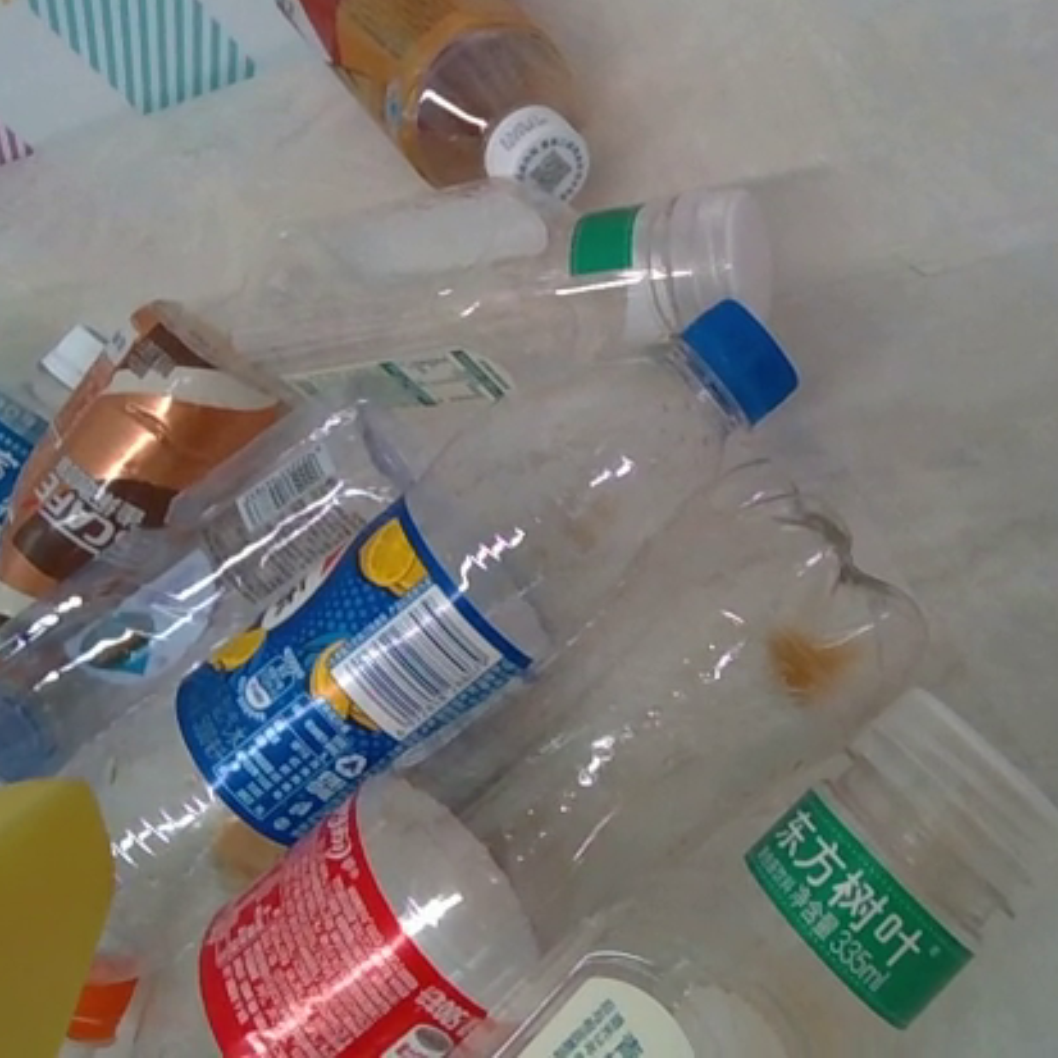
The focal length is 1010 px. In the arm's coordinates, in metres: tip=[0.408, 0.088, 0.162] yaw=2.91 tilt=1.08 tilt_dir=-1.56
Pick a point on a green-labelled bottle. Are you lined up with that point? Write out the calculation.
Green-labelled bottle: pixel (887, 892)
Where the gripper would land if it went straight down: (847, 942)
Error right in the picture ~ 0.008 m
Error up in the picture ~ 0.007 m
Picture right, in the arm's axes = (cos(yaw), sin(yaw)) = (cos(2.91), sin(2.91)) = (-0.973, 0.230)
Picture up, in the arm's axes = (-sin(yaw), cos(yaw)) = (-0.230, -0.973)
Move = error right * picture right + error up * picture up = 0.008 * (-0.973, 0.230) + 0.007 * (-0.230, -0.973) = (-0.009, -0.005) m
Target = tip + move = (0.408, 0.088) + (-0.009, -0.005) = (0.399, 0.083) m
Distance to move = sqrt((-0.009)**2 + (-0.005)**2) = 0.010 m
Lined up (within 0.02 m)? 0.010 < 0.02, so yes
